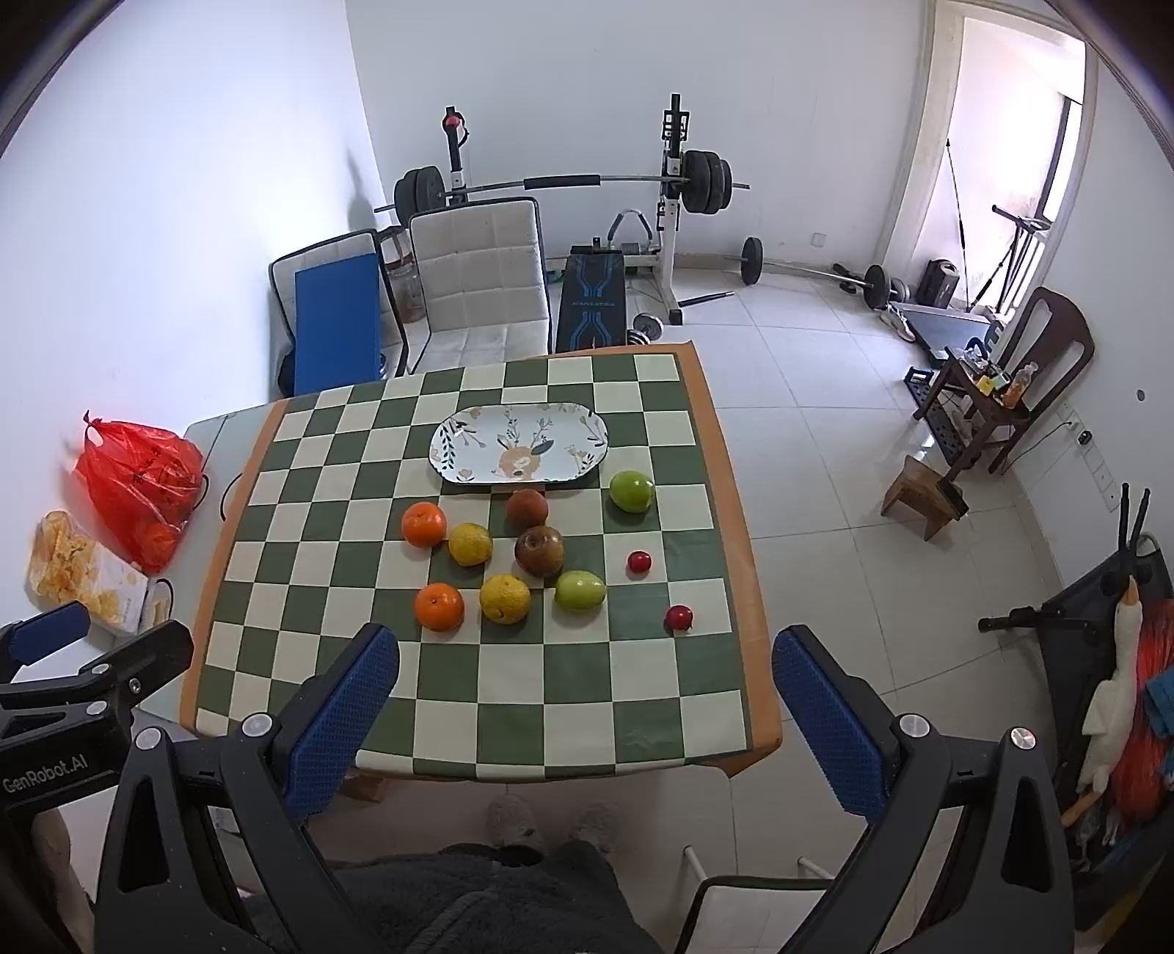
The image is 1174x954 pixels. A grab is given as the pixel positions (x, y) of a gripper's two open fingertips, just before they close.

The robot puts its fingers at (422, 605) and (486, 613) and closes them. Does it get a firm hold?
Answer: No

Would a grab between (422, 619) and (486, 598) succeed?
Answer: No

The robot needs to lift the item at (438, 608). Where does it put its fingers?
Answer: [[420, 633], [466, 589]]

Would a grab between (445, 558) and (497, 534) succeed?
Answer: Yes

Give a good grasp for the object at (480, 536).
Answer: [[448, 562], [497, 536]]

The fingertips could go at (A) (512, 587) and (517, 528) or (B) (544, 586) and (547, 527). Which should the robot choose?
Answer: B

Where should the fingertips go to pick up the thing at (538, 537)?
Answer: [[509, 564], [572, 547]]

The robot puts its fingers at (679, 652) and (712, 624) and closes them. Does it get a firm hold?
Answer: No

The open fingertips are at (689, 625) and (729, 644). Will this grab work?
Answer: No

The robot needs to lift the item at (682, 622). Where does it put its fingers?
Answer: [[659, 609], [699, 629]]

